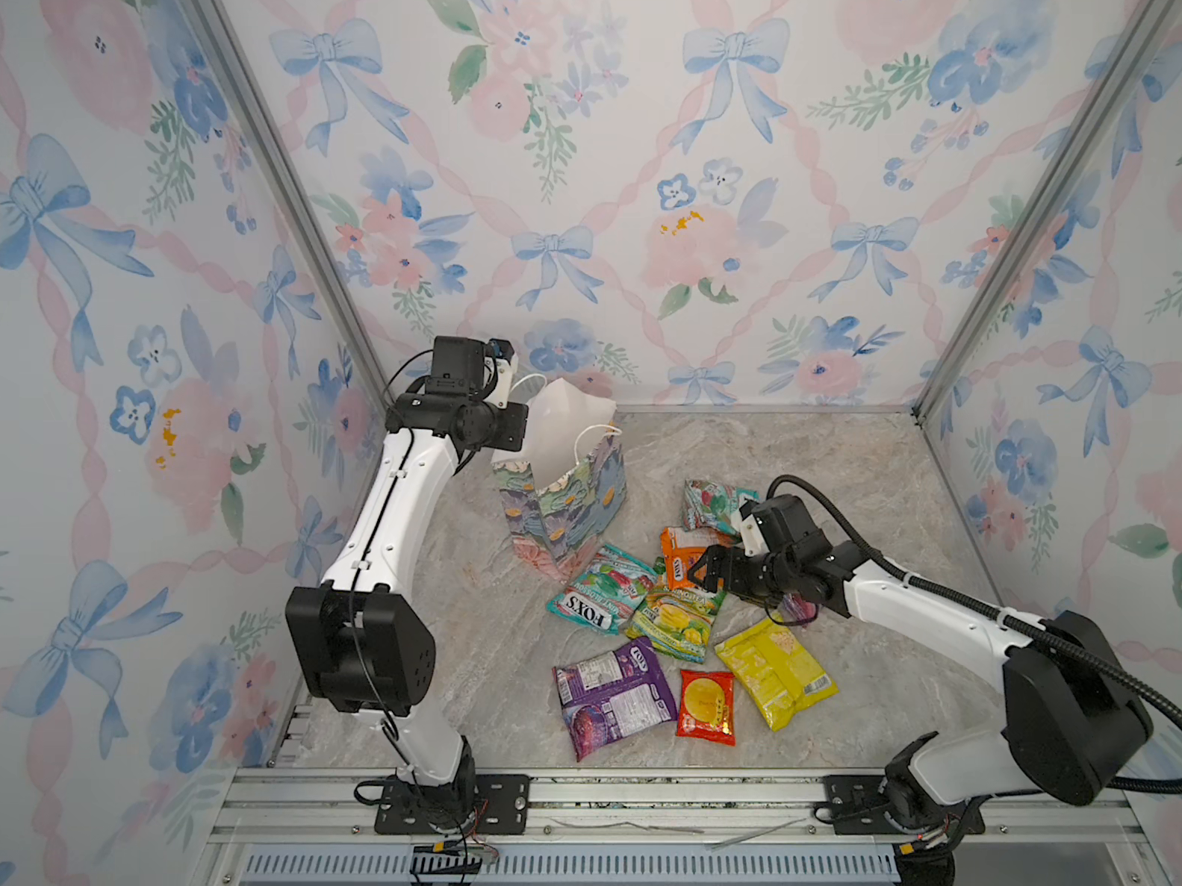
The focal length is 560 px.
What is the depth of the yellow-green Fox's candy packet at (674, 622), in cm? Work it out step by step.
Physical size ≈ 11.9 cm
Edges: (638, 612), (710, 632)
Apparent size = √((710 − 638)² + (632 − 612)²) = 75 px
Distance = focal length × physical size / apparent size = 560 × 11.9 / 75 = 88.9 cm
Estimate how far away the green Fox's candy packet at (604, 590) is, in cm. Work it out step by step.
Physical size ≈ 14.0 cm
Edges: (579, 624), (628, 555)
Apparent size = √((628 − 579)² + (624 − 555)²) = 85 px
Distance = focal length × physical size / apparent size = 560 × 14.0 / 85 = 92.2 cm
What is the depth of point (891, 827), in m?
0.735
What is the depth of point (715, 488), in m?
1.064
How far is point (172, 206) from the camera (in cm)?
66.1
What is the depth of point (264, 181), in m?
0.846
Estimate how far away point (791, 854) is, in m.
0.724
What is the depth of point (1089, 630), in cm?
45.9
